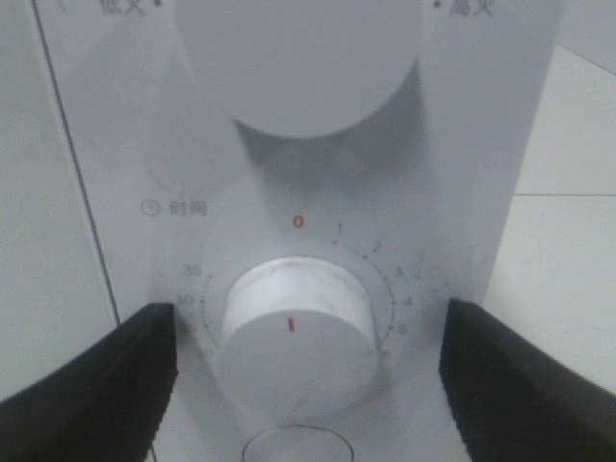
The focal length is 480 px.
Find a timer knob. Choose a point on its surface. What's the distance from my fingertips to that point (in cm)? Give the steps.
Where the fingertips would meet: pixel (308, 336), depth: about 12.0 cm
Timer knob: pixel (295, 337), depth: about 10.8 cm
Ahead = object depth - fingertip depth = 10.8 - 12.0 = -1.2 cm
Right of the fingertips: about -0.3 cm
Down from the fingertips: about -0.3 cm
Straight-line distance = sqrt(ahead^2 + right^2 + down^2) = sqrt((-1.2)^2 + (-0.3)^2 + (-0.3)^2) = 1.3 cm
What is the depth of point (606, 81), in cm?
70.4
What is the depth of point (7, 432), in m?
0.065
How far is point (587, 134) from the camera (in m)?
0.527
